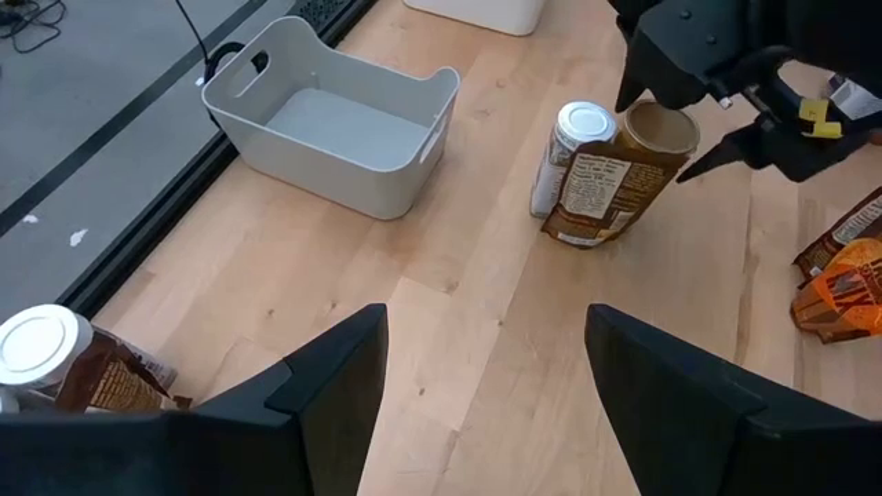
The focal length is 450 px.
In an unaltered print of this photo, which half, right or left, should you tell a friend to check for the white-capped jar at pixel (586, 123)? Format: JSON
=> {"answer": "right"}
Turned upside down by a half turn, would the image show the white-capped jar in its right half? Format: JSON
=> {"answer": "no"}
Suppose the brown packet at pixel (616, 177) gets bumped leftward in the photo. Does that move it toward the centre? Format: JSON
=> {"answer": "yes"}
